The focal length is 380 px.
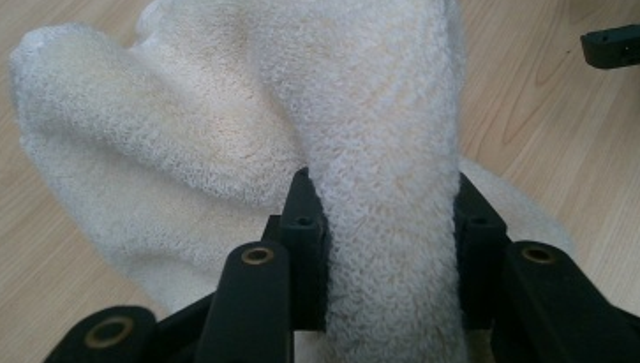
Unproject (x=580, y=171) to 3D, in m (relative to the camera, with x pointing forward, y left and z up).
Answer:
(0.226, -0.160, 0.006)

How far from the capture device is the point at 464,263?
7.5cm

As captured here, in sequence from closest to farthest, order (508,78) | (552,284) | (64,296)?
(552,284) < (64,296) < (508,78)

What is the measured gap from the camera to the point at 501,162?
228 millimetres

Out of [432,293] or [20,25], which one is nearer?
[432,293]

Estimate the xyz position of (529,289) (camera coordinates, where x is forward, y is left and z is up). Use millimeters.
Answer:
(62, -35, -18)

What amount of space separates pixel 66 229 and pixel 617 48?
12.37 inches

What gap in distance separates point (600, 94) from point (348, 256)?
0.825 ft

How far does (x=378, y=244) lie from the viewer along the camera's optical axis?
75 mm

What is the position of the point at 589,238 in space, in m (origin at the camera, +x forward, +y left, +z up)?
(0.215, -0.157, -0.033)

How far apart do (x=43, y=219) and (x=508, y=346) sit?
24.5 cm

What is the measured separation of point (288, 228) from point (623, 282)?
0.741 ft

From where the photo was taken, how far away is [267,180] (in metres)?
0.119

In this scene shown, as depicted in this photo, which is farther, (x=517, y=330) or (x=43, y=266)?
(x=43, y=266)

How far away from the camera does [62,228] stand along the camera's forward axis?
0.722ft

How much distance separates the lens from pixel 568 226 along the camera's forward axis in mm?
217

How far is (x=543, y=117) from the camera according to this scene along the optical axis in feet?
0.772

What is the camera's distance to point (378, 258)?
0.243 ft

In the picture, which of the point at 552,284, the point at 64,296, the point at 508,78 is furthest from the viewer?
the point at 508,78

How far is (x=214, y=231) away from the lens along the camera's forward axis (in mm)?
143

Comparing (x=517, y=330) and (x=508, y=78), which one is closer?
(x=517, y=330)

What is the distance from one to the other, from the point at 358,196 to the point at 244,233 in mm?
72

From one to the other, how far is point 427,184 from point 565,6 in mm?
265
